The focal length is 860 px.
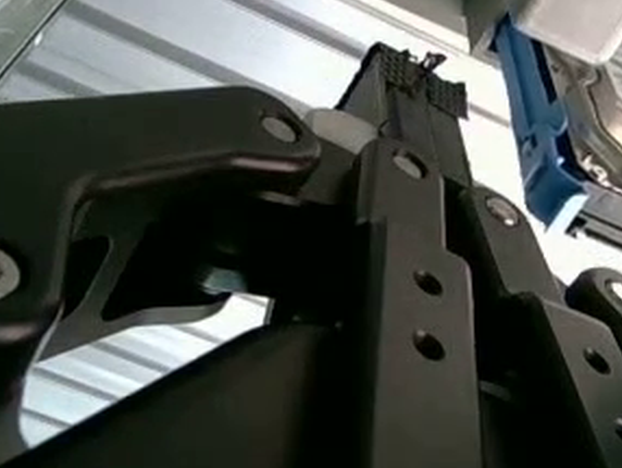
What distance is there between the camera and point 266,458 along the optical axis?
0.245 ft

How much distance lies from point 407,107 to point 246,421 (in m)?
0.08

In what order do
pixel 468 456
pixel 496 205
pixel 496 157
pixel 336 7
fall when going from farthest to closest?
pixel 496 157, pixel 336 7, pixel 496 205, pixel 468 456

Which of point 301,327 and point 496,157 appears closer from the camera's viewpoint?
point 301,327

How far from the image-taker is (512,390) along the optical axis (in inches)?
3.88

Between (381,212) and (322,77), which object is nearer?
(381,212)

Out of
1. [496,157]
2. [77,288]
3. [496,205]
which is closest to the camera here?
[77,288]

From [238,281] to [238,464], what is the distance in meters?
0.04

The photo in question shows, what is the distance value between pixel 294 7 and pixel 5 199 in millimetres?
303

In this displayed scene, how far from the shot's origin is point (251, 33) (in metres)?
0.38

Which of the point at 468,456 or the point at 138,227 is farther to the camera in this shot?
the point at 138,227

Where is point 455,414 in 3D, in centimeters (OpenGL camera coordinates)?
(1.3, -1.6, -7.9)

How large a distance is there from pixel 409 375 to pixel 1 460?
35mm

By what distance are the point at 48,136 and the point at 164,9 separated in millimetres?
299

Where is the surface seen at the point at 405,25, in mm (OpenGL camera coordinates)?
(41, 91, -369)

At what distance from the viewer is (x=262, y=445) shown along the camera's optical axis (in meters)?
0.08

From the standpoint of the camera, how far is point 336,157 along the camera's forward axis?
12.8cm

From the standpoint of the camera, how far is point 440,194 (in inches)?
4.75

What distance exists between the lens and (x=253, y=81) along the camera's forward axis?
0.39 metres

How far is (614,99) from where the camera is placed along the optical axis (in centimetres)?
26.3

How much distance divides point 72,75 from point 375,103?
282 millimetres

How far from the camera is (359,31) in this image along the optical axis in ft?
1.22

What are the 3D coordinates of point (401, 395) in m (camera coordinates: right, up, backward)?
(0.008, -0.014, -0.077)
